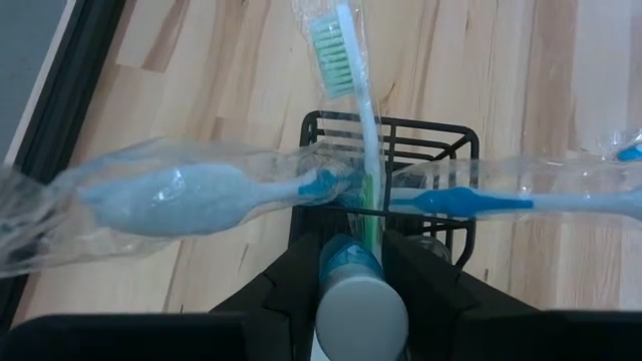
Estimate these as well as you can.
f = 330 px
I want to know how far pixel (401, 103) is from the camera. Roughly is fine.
Its depth is about 24 centimeters.
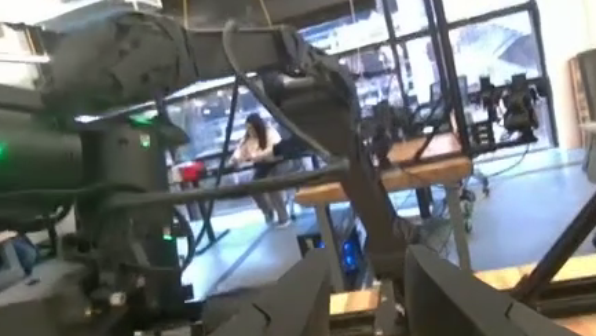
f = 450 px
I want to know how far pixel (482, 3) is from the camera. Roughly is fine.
Its depth is about 389 centimeters.
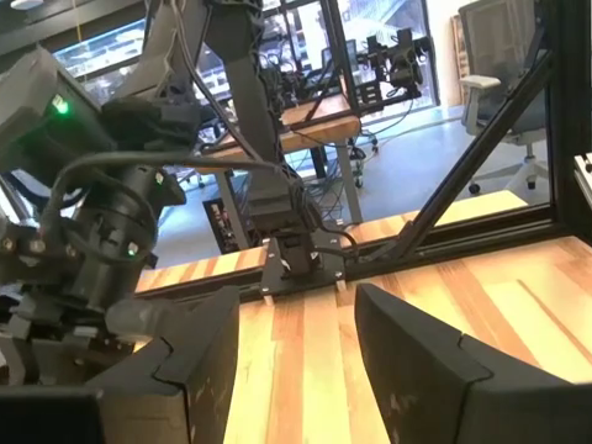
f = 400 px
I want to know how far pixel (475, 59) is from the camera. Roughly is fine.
Its depth is about 247 centimeters.
